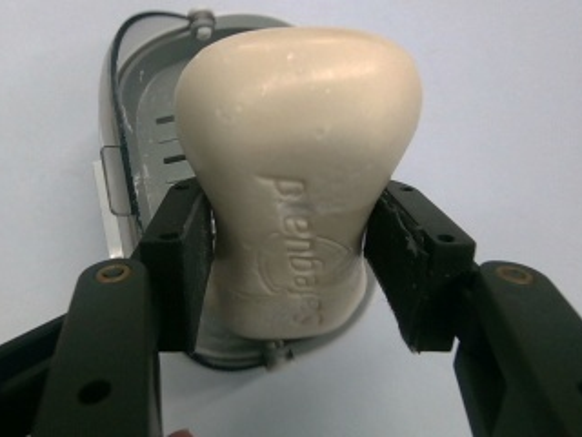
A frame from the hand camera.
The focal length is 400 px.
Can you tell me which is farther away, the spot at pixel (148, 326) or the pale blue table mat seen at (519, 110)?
the pale blue table mat seen at (519, 110)
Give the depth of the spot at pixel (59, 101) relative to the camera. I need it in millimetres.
163mm
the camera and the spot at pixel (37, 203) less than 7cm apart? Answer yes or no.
no
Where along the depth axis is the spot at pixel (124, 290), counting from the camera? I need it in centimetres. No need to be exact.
7cm
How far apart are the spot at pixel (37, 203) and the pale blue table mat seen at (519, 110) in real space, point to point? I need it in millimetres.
236mm
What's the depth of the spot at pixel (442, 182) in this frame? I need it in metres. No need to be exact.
0.20m
